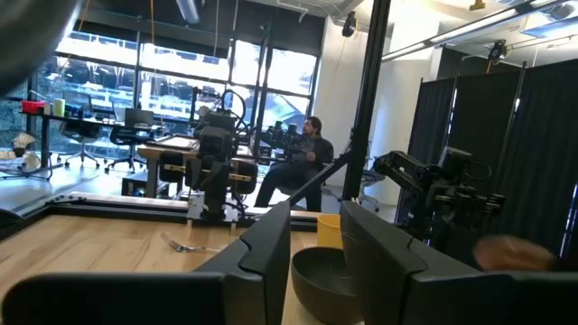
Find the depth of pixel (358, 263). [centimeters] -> around 8.7 cm
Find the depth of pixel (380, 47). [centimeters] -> around 74.3 cm
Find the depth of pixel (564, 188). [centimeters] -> around 163.3 cm
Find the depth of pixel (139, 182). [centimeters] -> around 245.0 cm
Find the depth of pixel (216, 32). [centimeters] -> around 409.0 cm
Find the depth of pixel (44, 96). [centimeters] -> around 388.4 cm
